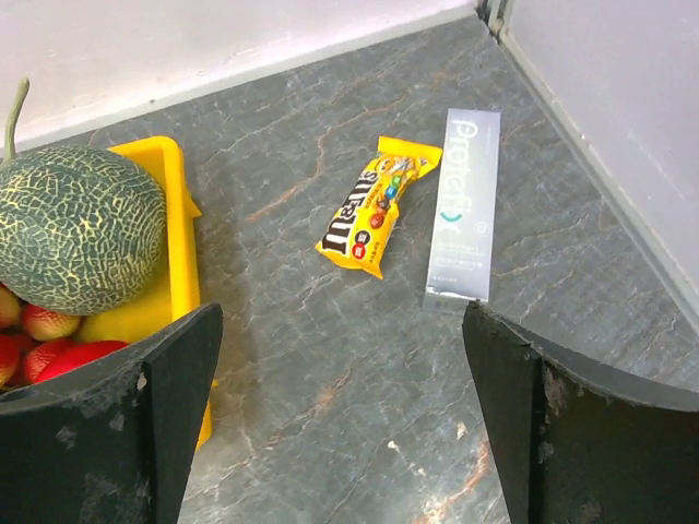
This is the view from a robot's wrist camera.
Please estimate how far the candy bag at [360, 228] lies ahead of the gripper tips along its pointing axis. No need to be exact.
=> 14 cm
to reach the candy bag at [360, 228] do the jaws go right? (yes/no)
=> Yes
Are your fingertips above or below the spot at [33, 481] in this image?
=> Above
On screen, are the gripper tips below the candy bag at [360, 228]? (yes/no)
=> Yes
